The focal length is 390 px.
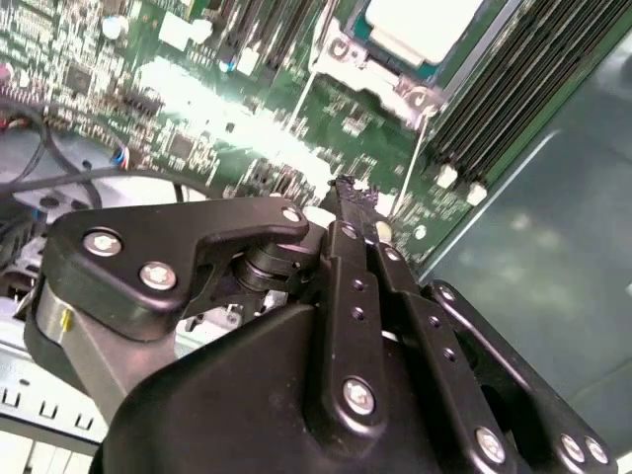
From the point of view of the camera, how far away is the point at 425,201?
231mm

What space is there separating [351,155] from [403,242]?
0.067 meters

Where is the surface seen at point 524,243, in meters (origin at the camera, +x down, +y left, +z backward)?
(0.004, -0.104, -0.192)

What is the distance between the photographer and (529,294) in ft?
0.699

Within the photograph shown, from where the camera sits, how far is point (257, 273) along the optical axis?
4.55 inches

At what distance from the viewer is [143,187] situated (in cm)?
24.2

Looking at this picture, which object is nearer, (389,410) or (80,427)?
(389,410)

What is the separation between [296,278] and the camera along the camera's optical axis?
0.391 feet

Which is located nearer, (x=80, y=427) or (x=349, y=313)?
(x=349, y=313)

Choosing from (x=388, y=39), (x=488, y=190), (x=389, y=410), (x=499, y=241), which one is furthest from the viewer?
(x=488, y=190)

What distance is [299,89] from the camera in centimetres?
19.8

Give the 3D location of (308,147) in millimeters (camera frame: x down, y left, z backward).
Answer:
(-48, 3, -214)

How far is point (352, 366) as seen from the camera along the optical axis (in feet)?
0.221

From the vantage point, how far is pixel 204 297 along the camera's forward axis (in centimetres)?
9.8

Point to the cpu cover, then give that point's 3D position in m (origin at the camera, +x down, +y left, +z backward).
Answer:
[375,78], at (-0.076, -0.030, -0.191)

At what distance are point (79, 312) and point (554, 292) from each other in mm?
225

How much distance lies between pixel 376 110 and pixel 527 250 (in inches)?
4.08

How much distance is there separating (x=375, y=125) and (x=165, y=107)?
0.364 feet
